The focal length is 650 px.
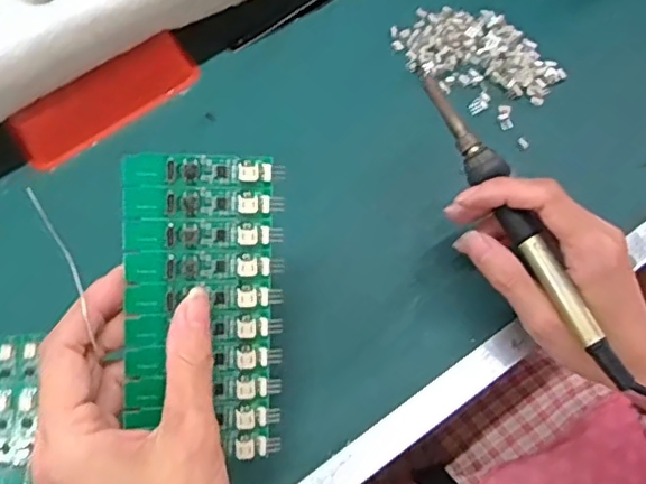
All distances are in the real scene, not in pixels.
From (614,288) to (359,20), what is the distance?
10.39 inches

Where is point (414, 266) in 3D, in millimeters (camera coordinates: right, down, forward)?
(57, 15, 408)

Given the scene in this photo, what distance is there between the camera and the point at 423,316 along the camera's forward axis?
39.7 centimetres

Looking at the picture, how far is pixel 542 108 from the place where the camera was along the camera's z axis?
0.442 m

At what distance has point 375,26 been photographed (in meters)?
0.471

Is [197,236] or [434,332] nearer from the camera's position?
[197,236]

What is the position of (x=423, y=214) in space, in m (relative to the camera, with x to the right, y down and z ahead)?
(0.065, -0.018, 0.416)

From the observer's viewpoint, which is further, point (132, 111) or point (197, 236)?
point (132, 111)

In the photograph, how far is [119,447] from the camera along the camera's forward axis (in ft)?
0.839

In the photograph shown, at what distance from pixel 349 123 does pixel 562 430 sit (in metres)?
0.292

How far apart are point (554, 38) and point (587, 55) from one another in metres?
0.026

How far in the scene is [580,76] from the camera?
1.466ft

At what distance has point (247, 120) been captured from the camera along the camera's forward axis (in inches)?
17.70

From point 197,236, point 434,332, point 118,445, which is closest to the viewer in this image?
point 118,445

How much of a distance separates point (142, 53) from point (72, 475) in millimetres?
284

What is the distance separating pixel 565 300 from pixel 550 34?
0.220 m

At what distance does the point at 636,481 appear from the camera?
482 mm

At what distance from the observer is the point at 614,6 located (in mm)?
469

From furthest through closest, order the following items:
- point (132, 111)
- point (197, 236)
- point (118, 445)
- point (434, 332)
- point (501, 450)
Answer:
point (501, 450), point (132, 111), point (434, 332), point (197, 236), point (118, 445)

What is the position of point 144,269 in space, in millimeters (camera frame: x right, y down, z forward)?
(-77, 12, 288)

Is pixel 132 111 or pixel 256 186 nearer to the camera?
pixel 256 186

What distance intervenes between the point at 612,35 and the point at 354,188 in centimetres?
22.2

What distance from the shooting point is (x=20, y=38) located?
363 mm
